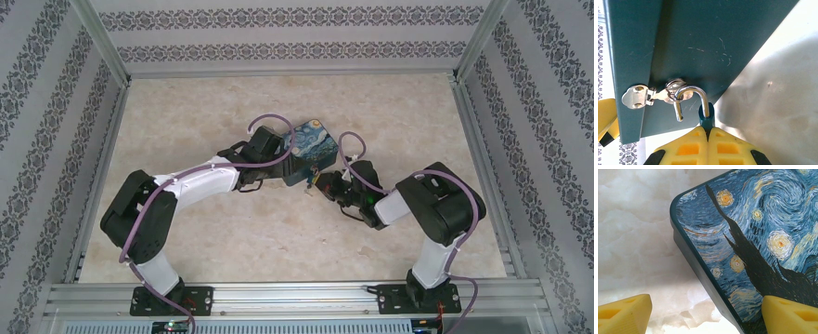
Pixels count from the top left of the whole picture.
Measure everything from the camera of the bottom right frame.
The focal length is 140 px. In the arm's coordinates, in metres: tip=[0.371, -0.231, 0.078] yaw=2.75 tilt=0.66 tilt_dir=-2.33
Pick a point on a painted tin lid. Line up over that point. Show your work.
Painted tin lid: at (752, 237)
Where the gripper would land: (691, 290)
Gap right in the picture: about 0.031 m
Gap up in the picture: about 0.045 m
Picture right, in the arm's axes = (cos(yaw), sin(yaw)) = (cos(2.75), sin(2.75)) = (-0.924, 0.382)
Picture up, in the arm's axes = (-sin(yaw), cos(yaw)) = (-0.382, -0.924)
Move = gap right * picture right + gap up * picture up = 0.031 * (-0.924, 0.382) + 0.045 * (-0.382, -0.924) = (-0.046, -0.030) m
Target = tip + move = (0.371, -0.231) + (-0.046, -0.030) = (0.325, -0.261) m
Distance to move = sqrt((-0.046)^2 + (-0.030)^2) = 0.055 m
Lined up before the move (within 0.02 m)? 0.055 >= 0.02, so no
